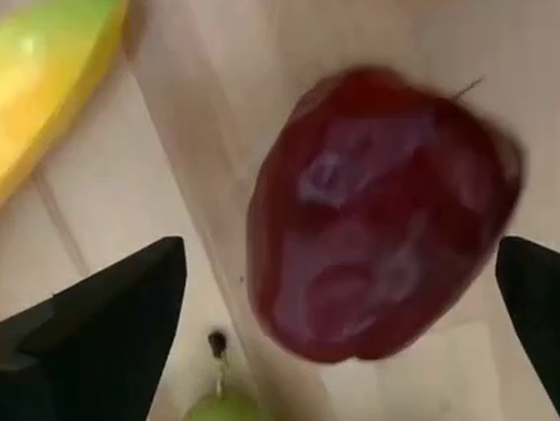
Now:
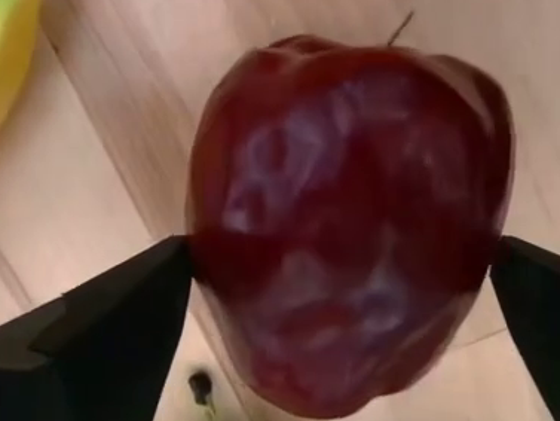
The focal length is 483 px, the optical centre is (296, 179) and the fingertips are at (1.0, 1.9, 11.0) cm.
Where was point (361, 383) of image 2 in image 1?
[357, 336]
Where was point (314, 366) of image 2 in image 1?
[328, 313]
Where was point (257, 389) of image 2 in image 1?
[273, 335]
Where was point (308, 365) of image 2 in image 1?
[323, 311]
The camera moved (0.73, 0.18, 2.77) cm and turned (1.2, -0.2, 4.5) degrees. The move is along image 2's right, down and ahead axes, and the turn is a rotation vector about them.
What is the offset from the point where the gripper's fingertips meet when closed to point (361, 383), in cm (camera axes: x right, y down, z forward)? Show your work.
In image 1: (357, 336)
Lens distortion: small
Corrected for the turn = (357, 336) rotated by (-1.2, 0.2, -4.5) degrees = (372, 342)
Shift in y = 342 - 383 = -41 px
Pixels from centre = 342 - 179 = 163 px
Depth = (focal length * move down - pixels from centre * move ahead) / shift = (483 * 0.18 - 163 * 2.77) / (-41) = (86.94 - 451.51) / (-41) = -364.57 / (-41) = 8.9 cm
Right of the camera = (x - centre x) * depth / focal length = (361 - 296) * 8.9 / 483 = 1.2 cm
Down from the camera = (y - centre y) * depth / focal length = (383 - 179) * 8.9 / 483 = 3.8 cm
From the fingertips = (right, down, depth) - fingertips = (1.2, 3.8, 8.9) - (1.0, 1.9, 11.0) = (0.2, 1.9, -2.1) cm
Would the fingertips close on that exact spot? maybe
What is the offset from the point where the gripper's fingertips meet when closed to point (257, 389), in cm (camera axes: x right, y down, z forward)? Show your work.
In image 1: (273, 335)
Lens distortion: small
Corrected for the turn = (273, 335) rotated by (-1.2, 0.2, -4.5) degrees = (287, 347)
Shift in y = 347 - 389 = -42 px
Pixels from centre = 347 - 179 = 168 px
Depth = (focal length * move down - pixels from centre * move ahead) / shift = (483 * 0.18 - 168 * 2.77) / (-42) = (86.94 - 465.36) / (-42) = -378.42 / (-42) = 9.0 cm
Right of the camera = (x - centre x) * depth / focal length = (257 - 296) * 9.0 / 483 = -0.7 cm
Down from the camera = (y - centre y) * depth / focal length = (389 - 179) * 9.0 / 483 = 3.9 cm
From the fingertips = (right, down, depth) - fingertips = (-0.7, 3.9, 9.0) - (1.0, 1.9, 11.0) = (-1.7, 2.0, -2.0) cm
Would the fingertips close on that exact spot? maybe
